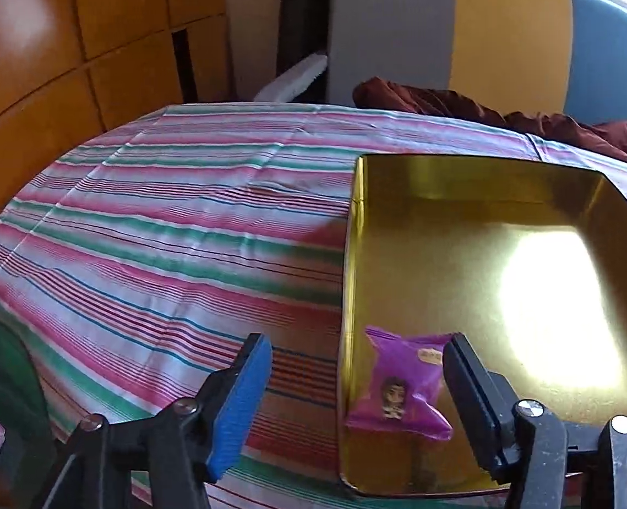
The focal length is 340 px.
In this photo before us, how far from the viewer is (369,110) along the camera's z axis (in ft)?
1.66

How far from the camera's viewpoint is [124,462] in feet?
0.21

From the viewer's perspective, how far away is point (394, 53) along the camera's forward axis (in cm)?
85.3

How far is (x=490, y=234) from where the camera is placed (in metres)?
0.28

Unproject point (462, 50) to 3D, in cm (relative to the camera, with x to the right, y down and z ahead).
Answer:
(41.2, -59.5, 78.0)

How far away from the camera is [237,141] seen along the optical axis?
46.7cm

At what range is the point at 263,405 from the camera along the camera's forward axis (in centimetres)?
19.6

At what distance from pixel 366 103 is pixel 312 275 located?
0.41 m

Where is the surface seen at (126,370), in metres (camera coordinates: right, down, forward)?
(-0.144, 0.087, 0.218)

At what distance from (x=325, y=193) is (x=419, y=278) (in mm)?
145

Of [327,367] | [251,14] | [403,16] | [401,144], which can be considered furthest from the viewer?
[251,14]

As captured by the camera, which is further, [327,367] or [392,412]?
[327,367]

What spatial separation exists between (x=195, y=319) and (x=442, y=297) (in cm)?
18.9

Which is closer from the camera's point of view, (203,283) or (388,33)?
(203,283)

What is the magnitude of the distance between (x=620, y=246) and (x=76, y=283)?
552mm

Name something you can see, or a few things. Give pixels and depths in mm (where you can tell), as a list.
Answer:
- striped cloth (165, 229): 336 mm
- purple snack packet (401, 388): 157 mm
- wooden wardrobe (28, 20)
- maroon cloth (549, 119): 438 mm

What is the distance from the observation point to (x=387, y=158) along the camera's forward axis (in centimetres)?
30.2

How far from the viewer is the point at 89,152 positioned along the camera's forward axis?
54.2 centimetres
